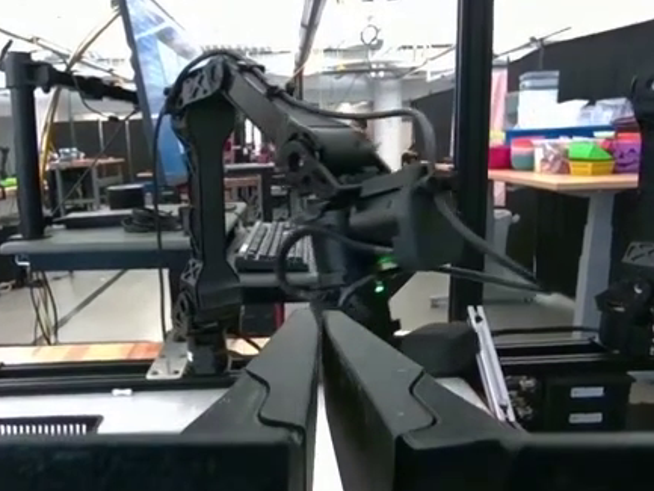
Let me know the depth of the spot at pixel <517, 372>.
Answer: 2.4 ft
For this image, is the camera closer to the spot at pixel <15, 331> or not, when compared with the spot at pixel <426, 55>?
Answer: Yep
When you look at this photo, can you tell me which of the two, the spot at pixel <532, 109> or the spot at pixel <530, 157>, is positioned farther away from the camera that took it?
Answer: The spot at pixel <532, 109>
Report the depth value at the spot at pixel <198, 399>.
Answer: 2.1 ft
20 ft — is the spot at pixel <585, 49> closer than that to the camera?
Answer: Yep
